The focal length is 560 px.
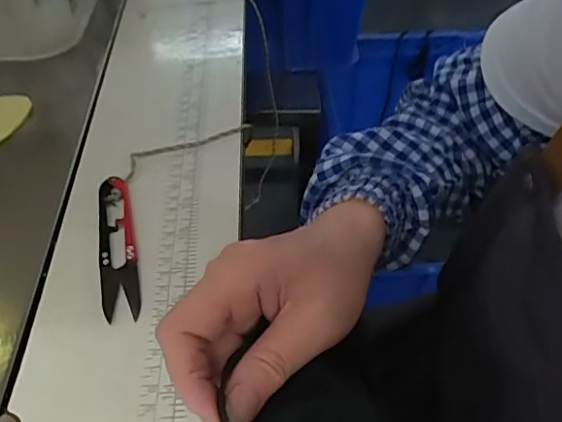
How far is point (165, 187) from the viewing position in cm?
38.2

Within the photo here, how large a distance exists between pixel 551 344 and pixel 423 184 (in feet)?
0.36

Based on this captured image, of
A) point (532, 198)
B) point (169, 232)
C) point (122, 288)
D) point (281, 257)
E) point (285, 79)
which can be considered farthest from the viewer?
point (285, 79)

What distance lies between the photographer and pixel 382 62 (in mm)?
1215

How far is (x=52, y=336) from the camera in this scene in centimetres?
30.6

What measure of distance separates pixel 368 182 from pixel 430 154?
0.07 meters

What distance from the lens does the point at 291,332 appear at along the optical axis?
242mm

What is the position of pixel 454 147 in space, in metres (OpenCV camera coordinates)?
(0.122, -0.045, 0.392)

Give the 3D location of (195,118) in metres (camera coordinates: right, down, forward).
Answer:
(-0.067, -0.073, 0.437)

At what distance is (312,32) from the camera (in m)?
0.78

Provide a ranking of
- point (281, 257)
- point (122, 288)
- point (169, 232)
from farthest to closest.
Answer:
point (169, 232), point (122, 288), point (281, 257)

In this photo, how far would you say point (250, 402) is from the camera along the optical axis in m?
0.22

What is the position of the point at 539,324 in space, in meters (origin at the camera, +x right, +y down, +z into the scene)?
(0.119, 0.052, 0.257)

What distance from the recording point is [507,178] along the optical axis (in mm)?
311

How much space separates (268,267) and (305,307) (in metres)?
0.02

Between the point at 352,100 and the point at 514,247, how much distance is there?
0.91 m

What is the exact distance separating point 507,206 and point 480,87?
110 mm

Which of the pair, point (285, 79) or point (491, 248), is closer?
point (491, 248)

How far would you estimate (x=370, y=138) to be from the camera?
0.36 meters

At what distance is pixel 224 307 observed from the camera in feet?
0.77

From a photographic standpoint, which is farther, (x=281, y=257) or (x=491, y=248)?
(x=491, y=248)

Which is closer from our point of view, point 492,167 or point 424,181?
point 424,181

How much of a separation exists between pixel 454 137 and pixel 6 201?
36.5 cm
